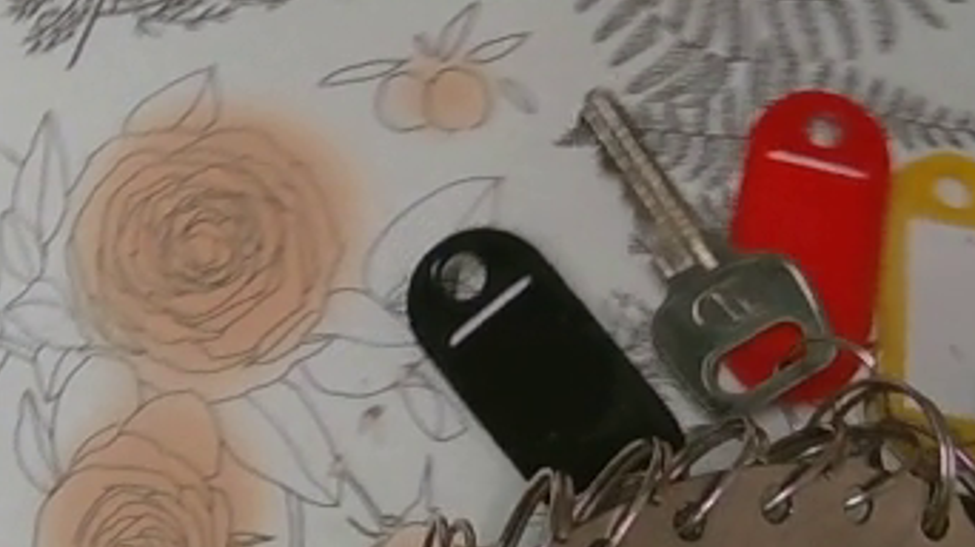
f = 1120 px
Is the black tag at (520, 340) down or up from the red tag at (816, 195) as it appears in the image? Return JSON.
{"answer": "down"}
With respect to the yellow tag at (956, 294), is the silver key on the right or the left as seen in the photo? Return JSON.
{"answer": "left"}
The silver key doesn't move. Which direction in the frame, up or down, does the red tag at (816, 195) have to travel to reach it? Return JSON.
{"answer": "down"}
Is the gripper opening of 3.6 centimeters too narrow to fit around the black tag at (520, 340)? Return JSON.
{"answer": false}
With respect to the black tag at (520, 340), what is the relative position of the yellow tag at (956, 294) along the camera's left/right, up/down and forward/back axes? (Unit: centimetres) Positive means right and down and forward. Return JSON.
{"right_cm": 6.7, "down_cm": -0.6, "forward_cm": 1.2}
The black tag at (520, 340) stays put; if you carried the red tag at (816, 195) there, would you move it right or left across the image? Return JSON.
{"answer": "left"}
